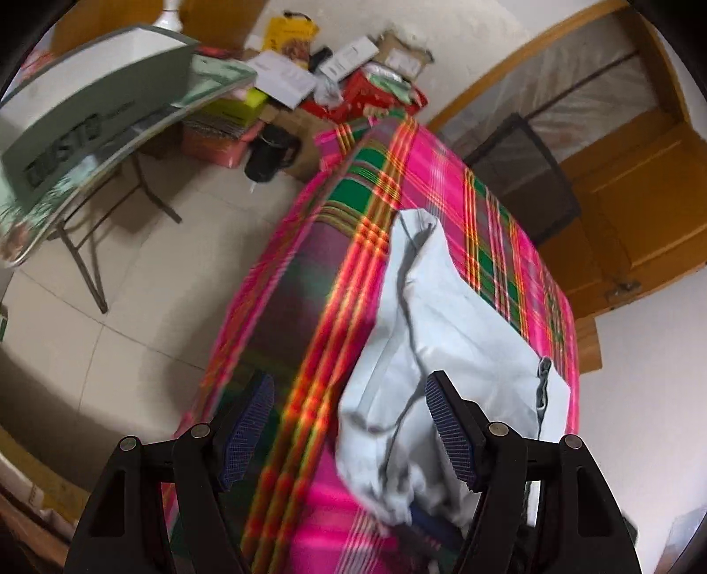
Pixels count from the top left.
the spot at 370,518 z-depth	14.2 cm
estimated depth of the spot at 350,252	20.4 cm
far object the spot at 266,130 vs the spot at 441,291	The spot at 266,130
the spot at 331,198 range from camera	22.2 cm
more distant of the spot at 277,215 / the spot at 397,499	The spot at 277,215
Distance (the spot at 277,215, the spot at 441,291)	93.7 cm
estimated 3D distance, the spot at 350,252 to the spot at 331,198	5.8 cm
